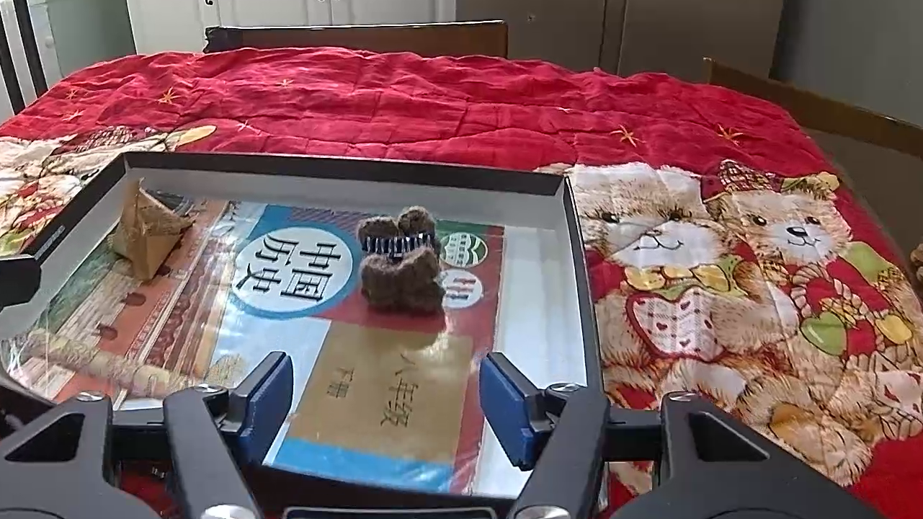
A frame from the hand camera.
To fix the centring error on the history textbook, should the camera be rotated right or left?
[1] right
[2] left
Answer: 2
Were the photo reflected across its horizontal midline, where would the history textbook end up, left or right?
[1] left
[2] right
Answer: 1
